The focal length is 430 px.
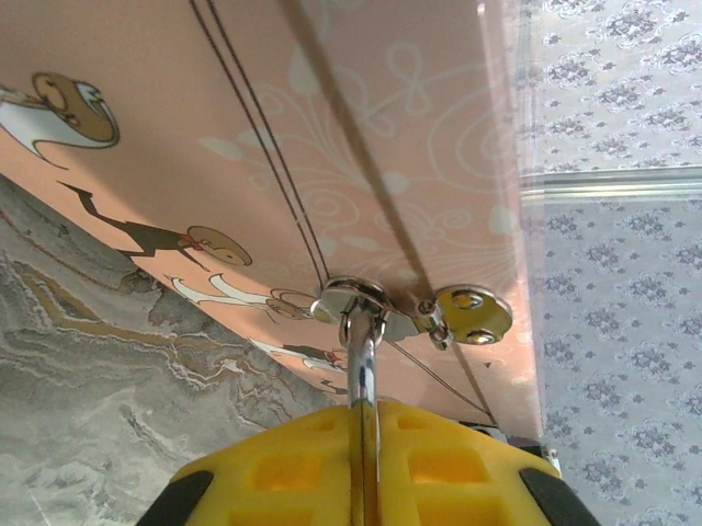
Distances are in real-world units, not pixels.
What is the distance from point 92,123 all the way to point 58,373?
60 mm

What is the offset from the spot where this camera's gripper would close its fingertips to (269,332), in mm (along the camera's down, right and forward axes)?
(-14, -28, 38)

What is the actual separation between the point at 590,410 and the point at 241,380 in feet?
2.190

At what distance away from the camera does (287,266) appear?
88 mm

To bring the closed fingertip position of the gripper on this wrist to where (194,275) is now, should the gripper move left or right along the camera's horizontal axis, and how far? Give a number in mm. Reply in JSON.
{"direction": "left", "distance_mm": 40}

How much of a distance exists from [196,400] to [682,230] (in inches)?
32.30

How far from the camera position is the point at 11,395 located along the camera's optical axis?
0.278ft

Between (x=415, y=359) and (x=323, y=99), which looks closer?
(x=323, y=99)

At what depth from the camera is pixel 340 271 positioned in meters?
0.083

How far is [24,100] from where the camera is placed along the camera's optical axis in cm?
6.0

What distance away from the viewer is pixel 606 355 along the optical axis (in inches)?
26.48

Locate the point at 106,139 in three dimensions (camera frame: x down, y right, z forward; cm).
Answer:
(-1.9, -3.8, 6.4)

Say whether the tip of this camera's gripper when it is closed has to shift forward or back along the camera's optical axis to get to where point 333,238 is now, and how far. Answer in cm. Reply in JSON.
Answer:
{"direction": "back", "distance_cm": 1.8}

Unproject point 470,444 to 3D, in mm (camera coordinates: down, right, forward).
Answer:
(29, 18, 70)

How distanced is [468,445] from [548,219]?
2.653 ft

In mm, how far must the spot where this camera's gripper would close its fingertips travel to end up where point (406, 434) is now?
22

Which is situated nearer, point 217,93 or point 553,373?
point 217,93

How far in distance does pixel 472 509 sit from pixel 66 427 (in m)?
0.088

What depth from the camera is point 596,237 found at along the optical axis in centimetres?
74.9

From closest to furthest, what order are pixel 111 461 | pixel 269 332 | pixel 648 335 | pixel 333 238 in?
1. pixel 333 238
2. pixel 111 461
3. pixel 269 332
4. pixel 648 335

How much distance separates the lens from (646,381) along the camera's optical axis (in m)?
0.638

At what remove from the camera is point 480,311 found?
0.280ft

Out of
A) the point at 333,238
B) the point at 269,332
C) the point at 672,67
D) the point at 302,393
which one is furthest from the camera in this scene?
the point at 672,67

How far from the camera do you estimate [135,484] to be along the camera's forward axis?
4.36 inches

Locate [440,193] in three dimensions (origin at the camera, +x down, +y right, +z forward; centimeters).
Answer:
(-1.0, 1.2, 6.0)

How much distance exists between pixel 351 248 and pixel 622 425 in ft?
2.363
